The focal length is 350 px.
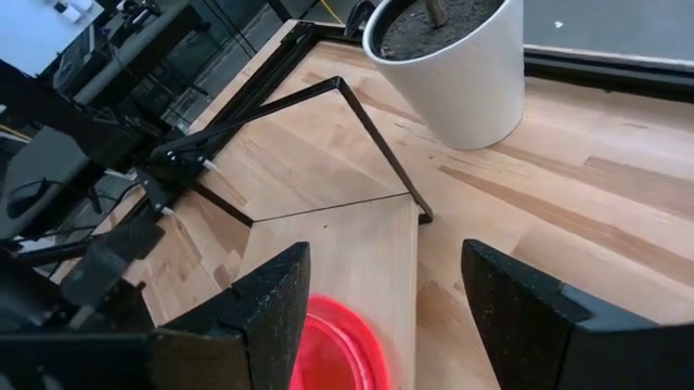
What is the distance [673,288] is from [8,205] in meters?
1.19

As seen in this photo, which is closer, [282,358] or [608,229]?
[282,358]

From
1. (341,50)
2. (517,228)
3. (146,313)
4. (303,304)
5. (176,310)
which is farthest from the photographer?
(341,50)

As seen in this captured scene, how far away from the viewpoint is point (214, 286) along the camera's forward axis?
0.45 m

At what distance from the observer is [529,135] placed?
336mm

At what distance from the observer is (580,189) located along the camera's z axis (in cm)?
28.8

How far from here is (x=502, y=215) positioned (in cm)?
31.0

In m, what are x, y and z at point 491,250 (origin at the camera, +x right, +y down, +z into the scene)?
(0.038, 0.015, 0.096)

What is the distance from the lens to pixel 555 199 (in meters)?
0.29

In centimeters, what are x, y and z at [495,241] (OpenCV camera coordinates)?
(12.2, 3.8, 30.2)

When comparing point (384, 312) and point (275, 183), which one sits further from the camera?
point (275, 183)

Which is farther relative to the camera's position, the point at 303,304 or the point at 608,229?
the point at 608,229

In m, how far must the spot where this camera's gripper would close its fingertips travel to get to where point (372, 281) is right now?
0.19

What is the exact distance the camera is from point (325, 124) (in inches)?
20.33

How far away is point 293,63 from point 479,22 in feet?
1.50

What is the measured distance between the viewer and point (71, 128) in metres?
0.47

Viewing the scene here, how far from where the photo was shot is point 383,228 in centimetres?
30.9

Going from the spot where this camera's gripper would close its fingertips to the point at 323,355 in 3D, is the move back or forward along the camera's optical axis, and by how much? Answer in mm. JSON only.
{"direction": "forward", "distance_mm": 156}

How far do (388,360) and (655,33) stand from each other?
1707mm

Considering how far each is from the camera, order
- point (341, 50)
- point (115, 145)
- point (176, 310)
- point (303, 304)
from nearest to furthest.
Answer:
point (303, 304), point (176, 310), point (115, 145), point (341, 50)

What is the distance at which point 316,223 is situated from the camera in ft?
1.16

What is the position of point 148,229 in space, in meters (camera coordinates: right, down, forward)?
(-0.128, 0.020, 0.218)

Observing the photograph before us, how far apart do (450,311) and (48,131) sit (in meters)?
1.34

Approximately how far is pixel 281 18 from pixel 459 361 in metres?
2.89

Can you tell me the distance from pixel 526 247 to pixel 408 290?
10.6 cm

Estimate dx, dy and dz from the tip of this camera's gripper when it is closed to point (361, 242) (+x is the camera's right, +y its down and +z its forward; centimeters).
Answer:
(-0.3, 2.2, 20.5)

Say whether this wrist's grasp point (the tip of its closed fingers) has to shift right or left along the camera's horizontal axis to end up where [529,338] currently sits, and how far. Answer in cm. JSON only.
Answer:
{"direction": "right", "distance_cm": 2.5}
